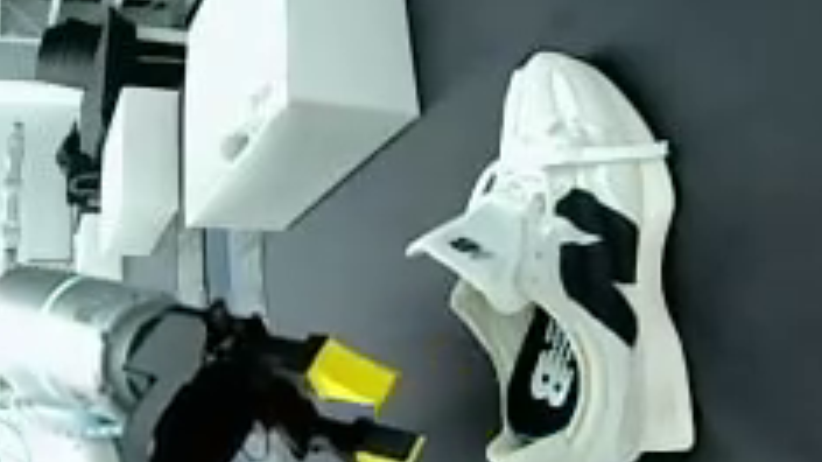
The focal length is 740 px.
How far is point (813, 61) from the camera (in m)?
0.370
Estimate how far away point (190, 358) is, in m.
0.408
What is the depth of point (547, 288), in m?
0.411
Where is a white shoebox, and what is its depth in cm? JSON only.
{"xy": [302, 54], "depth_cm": 63.2}
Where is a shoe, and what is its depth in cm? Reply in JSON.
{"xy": [550, 253], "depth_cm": 42.3}
